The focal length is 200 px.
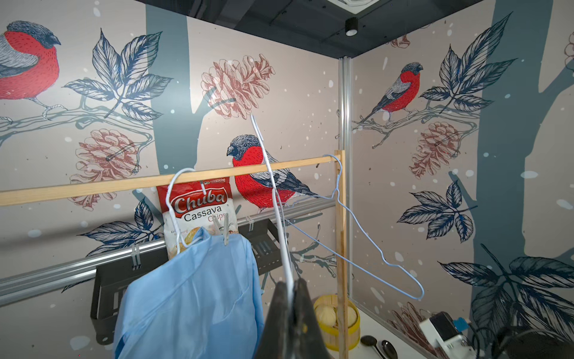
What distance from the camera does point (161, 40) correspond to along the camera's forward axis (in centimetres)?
48.1

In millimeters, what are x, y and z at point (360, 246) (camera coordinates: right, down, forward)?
(322, 286, 866)

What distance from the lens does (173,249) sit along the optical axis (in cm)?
45.1

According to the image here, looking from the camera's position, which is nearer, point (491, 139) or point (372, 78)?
point (491, 139)

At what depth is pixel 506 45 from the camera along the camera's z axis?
0.47 metres

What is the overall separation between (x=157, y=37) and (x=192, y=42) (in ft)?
0.25

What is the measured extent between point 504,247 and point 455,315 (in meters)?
0.25

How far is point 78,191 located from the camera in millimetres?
207

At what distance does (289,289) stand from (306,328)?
2.6 centimetres

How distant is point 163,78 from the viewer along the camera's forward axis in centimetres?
49.3

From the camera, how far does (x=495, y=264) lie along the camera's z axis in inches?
20.69

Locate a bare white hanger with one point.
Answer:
(279, 223)

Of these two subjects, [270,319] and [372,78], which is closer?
[270,319]

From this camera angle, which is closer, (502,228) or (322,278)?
(502,228)

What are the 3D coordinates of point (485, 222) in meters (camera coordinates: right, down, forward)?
(0.529, 0.117, 0.532)

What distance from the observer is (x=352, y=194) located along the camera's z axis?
34.12 inches

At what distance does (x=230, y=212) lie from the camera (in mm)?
528

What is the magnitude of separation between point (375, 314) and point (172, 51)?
3.652 feet
